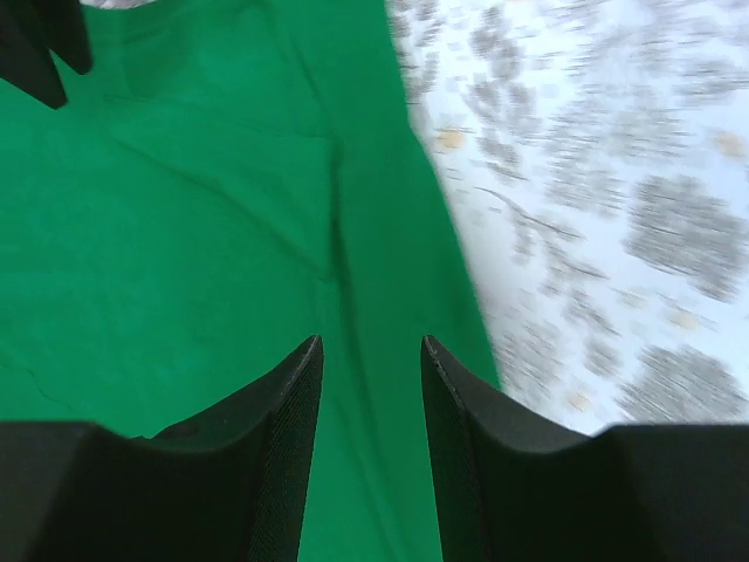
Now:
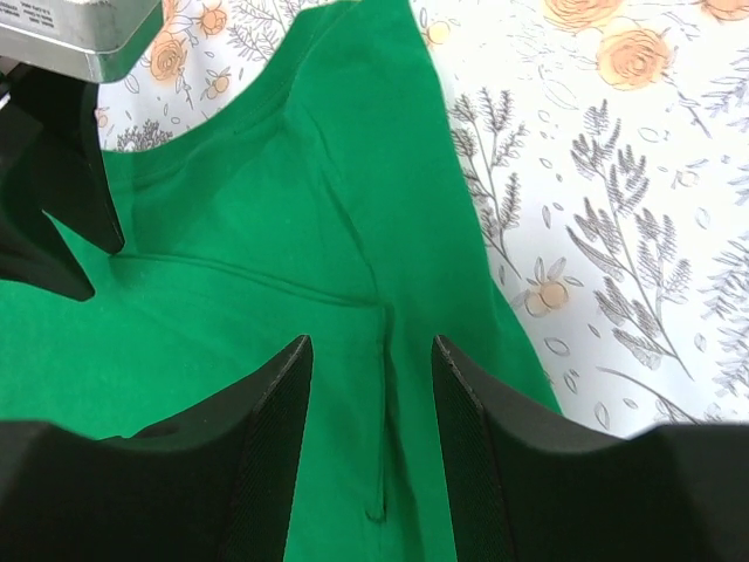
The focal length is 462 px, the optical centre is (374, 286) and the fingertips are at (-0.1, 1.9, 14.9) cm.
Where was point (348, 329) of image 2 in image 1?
[307, 158]
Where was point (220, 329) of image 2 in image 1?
[200, 160]
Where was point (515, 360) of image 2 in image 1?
[424, 180]
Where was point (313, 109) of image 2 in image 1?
out of view
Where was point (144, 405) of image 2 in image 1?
[130, 225]
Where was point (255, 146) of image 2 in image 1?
[232, 13]
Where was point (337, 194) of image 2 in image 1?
[302, 54]
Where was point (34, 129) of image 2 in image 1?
out of view
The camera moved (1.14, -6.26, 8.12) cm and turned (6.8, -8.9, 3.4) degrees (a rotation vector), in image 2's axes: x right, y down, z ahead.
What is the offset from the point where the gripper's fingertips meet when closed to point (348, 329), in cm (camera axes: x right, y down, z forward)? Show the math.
Match in image 1: (307, 158)
Lens distortion: small
With the camera's turn undone = (307, 158) rotated by (-6.8, 8.9, -3.4) degrees = (374, 218)
Disparity in y = 218 - 329 = -111 px
Pixels from centre = 218 - 286 = -68 px
Depth = (focal length * move down - pixels from centre * move ahead) / disparity = (462 * (-6.26) - (-68) * 8.12) / (-111) = (-2892.12 - (-552.16)) / (-111) = -2339.96 / (-111) = 21.1 cm
Right of the camera = (x - centre x) * depth / focal length = (348 - 374) * 21.1 / 462 = -1.2 cm
Down from the camera = (y - centre y) * depth / focal length = (329 - 286) * 21.1 / 462 = 2.0 cm
Offset = (right, down, depth) - fingertips = (-1.2, 2.0, 21.1) - (-0.1, 1.9, 14.9) = (-1.1, 0.1, 6.2) cm
If I closed now, would that point be between the fingertips? no
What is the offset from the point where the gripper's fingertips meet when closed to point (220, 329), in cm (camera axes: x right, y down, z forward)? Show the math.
Match in image 1: (200, 160)
Lens distortion: small
With the camera's turn undone = (200, 160) rotated by (-6.8, 8.9, -3.4) degrees = (276, 229)
Disparity in y = 229 - 329 = -100 px
Pixels from centre = 229 - 286 = -57 px
Depth = (focal length * move down - pixels from centre * move ahead) / disparity = (462 * (-6.26) - (-57) * 8.12) / (-100) = (-2892.12 - (-462.84)) / (-100) = -2429.28 / (-100) = 24.3 cm
Right of the camera = (x - centre x) * depth / focal length = (220 - 374) * 24.3 / 462 = -8.1 cm
Down from the camera = (y - centre y) * depth / focal length = (329 - 286) * 24.3 / 462 = 2.3 cm
Offset = (right, down, depth) - fingertips = (-8.1, 2.3, 24.3) - (-0.1, 1.9, 14.9) = (-8.0, 0.4, 9.4) cm
If I closed now, would that point be between the fingertips? no
